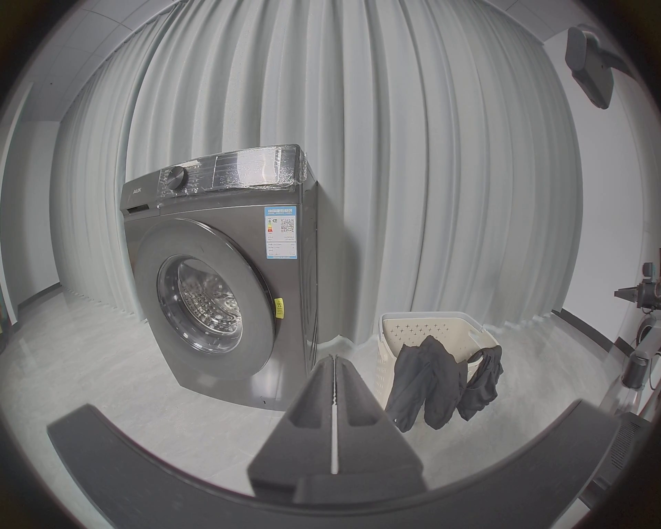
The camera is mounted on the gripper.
Question: The point at (328,198) — depth?
Answer: 736 millimetres.

Question: Give me the range from the camera to the point at (384,159).
Answer: 721 millimetres.

Question: So how far away from us is the point at (429,267) in this picture?
Answer: 853 millimetres.

